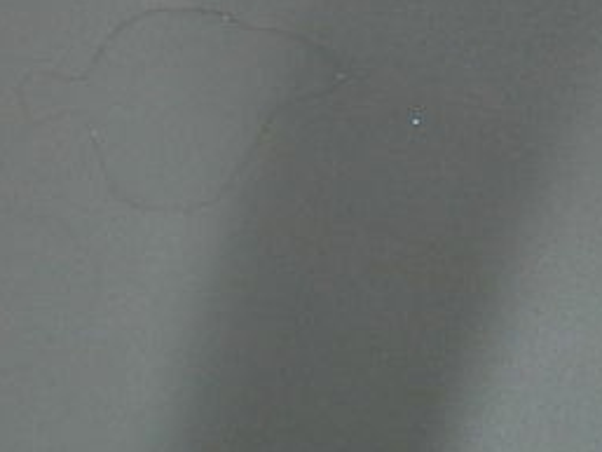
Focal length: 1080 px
Depth to point column 104, row 195, please.
0.364 m.
i need the depth for point column 228, row 385
0.361 m.
Judge whether point column 99, row 99 lies more than 0.58 m away from the camera.
No.
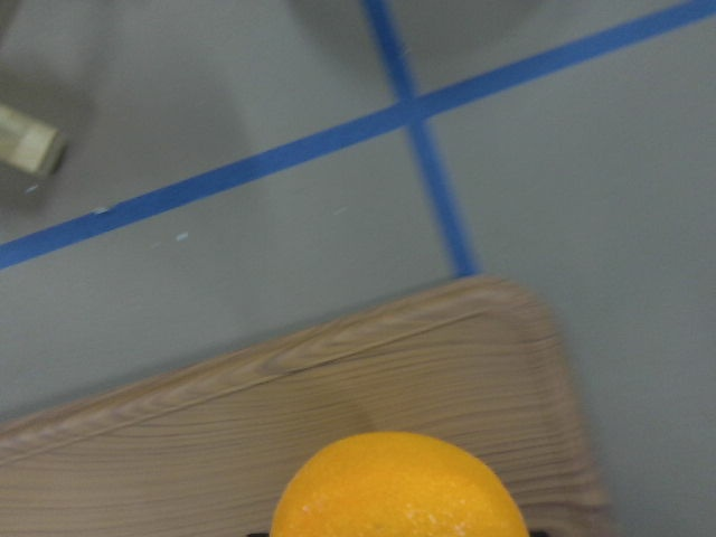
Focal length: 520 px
Depth to point column 234, row 511, please.
0.201 m.
i need the depth for point column 191, row 430
0.202 m.
Judge whether point column 201, row 17 lies more than 0.12 m away from the camera.
Yes.
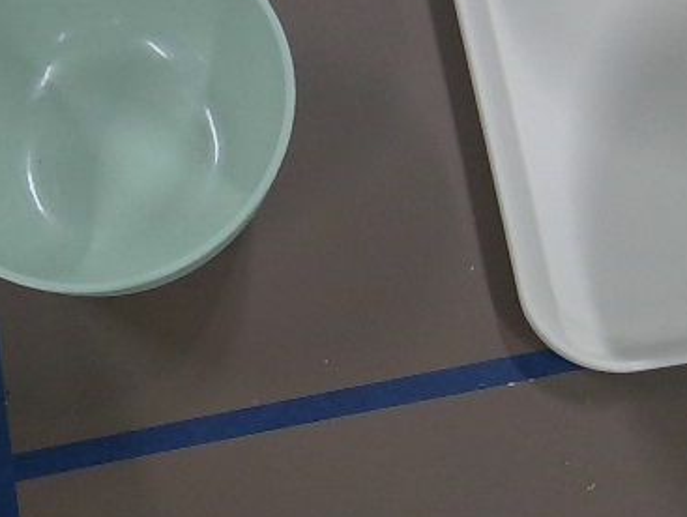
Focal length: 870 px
Depth to point column 412, row 107, please.
0.352 m.
i need the depth for point column 620, row 107
0.353 m.
Judge whether point column 380, row 77 lies more than 0.9 m away from the camera.
No.
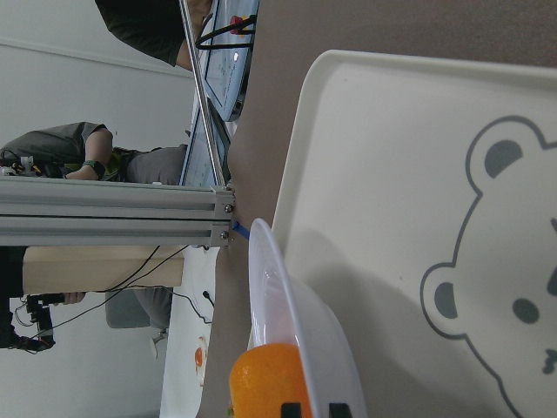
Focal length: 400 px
Depth to point column 416, row 372, please.
0.208 m.
i need the depth for point column 316, row 64
0.288 m.
Judge whether point column 525, row 40 lies more than 0.3 m away from the camera.
No.
